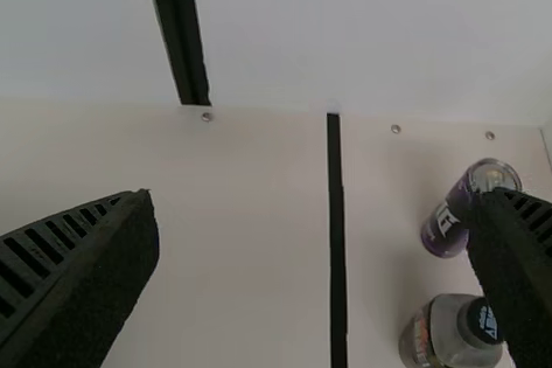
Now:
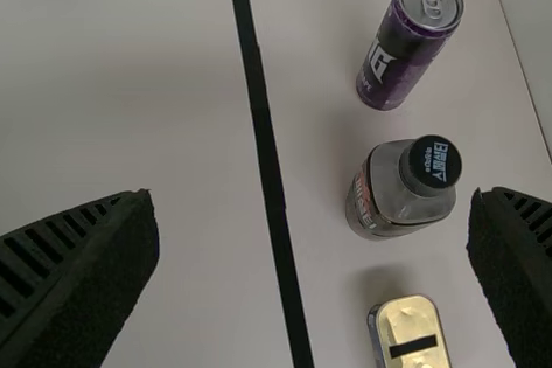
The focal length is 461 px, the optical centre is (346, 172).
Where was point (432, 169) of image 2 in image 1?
[485, 327]
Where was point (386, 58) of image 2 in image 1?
[452, 219]
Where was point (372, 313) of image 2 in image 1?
out of view
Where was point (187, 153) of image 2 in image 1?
[272, 271]
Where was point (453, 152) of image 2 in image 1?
hidden
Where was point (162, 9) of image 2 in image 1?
[272, 149]
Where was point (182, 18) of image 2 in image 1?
[286, 157]
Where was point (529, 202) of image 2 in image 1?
on the gripper
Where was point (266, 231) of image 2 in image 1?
[328, 352]
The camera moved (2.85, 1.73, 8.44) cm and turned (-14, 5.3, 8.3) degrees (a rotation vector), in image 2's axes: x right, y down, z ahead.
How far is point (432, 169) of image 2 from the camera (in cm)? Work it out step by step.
Same point in image 1: (485, 327)
Lens distortion: small
Without the rotation = (485, 327) rotated by (14, -5.3, -8.3) degrees = (446, 190)
Disparity in y = 190 - 169 = 21 px
Pixels from centre = 190 - 172 = 18 px
Depth = (focal length * move down - pixels from centre * move ahead) / disparity = (461 * 1.73 - 18 * 8.44) / 21 = (797.53 - 151.92) / 21 = 645.61 / 21 = 30.7 cm
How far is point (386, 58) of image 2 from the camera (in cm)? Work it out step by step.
Same point in image 1: (452, 219)
Lens distortion: small
Without the rotation = (452, 219) rotated by (14, -5.3, -8.3) degrees = (406, 94)
Disparity in y = 94 - 58 = 36 px
Pixels from centre = 94 - 172 = -78 px
Depth = (focal length * move down - pixels from centre * move ahead) / disparity = (461 * 1.73 - (-78) * 8.44) / 36 = (797.53 - (-658.32)) / 36 = 1455.85 / 36 = 40.4 cm
